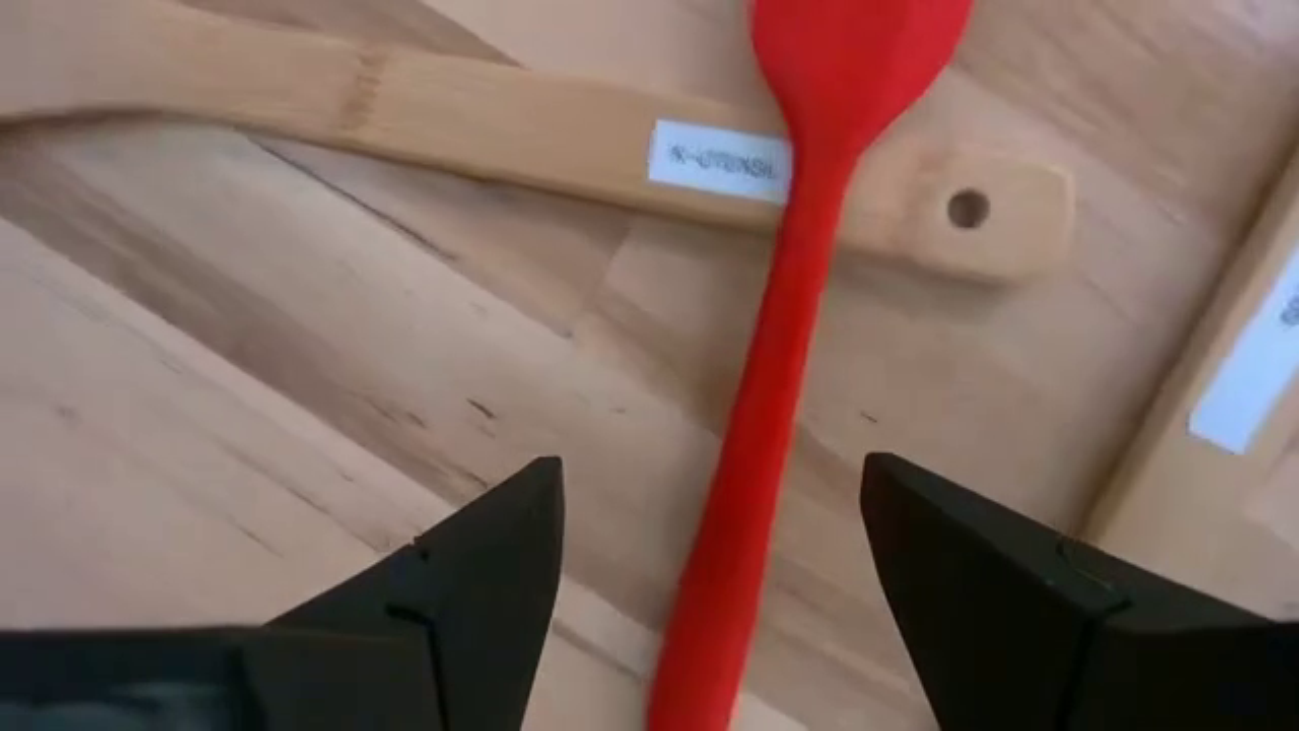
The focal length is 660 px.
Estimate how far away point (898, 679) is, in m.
0.142
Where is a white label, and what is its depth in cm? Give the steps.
Pixel: (705, 159)
Opposite edges: (650, 149), (790, 173)
Size in pixels = √((790 − 650)² + (173 − 149)²) = 142 px
Physical size ≈ 2.9 cm
Depth = focal length × physical size / size in pixels = 660 × 2.9 / 142 = 13.5 cm
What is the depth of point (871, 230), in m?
0.132
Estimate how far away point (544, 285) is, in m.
0.146
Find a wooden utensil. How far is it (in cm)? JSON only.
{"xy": [490, 120], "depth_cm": 13.9}
